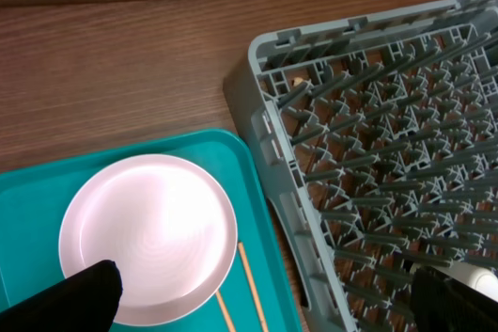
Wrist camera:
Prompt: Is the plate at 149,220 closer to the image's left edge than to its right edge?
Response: Yes

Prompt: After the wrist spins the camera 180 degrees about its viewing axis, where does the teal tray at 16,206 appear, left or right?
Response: Right

